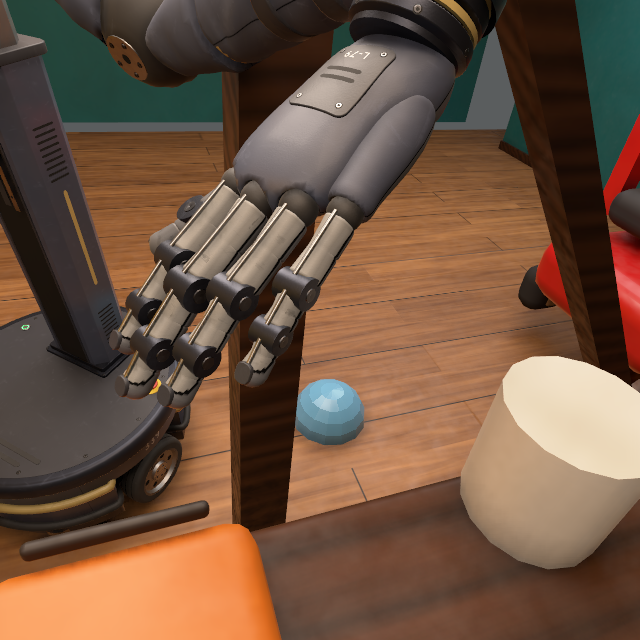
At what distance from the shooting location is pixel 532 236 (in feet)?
8.445

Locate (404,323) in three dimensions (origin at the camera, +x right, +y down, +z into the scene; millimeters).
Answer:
(320, 13, 1862)

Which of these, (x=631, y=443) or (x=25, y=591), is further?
(x=631, y=443)

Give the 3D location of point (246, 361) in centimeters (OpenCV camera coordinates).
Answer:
(-2.8, 1.6, 18.7)

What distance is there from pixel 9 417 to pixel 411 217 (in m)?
2.095

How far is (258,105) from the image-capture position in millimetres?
478

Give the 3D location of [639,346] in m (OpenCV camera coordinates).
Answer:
(0.864, 0.072, 1.328)

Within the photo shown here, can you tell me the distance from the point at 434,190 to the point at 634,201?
1.545 m

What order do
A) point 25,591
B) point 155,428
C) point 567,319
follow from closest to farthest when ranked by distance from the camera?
point 25,591 < point 155,428 < point 567,319

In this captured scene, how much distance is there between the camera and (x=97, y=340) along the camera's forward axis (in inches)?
42.16

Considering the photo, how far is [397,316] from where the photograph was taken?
189.3 cm

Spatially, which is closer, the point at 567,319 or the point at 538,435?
the point at 538,435

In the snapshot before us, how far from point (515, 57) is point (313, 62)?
266mm

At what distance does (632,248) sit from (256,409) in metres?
1.400

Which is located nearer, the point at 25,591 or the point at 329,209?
the point at 329,209

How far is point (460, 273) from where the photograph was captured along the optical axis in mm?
2199

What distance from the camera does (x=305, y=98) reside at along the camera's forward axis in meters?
0.211

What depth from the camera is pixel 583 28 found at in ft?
9.708

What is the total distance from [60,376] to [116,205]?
4.988ft

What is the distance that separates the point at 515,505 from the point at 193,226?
0.281m

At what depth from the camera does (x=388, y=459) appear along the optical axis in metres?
1.356

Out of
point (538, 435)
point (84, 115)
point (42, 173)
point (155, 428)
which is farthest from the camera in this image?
point (84, 115)

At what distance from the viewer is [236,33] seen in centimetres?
33.4
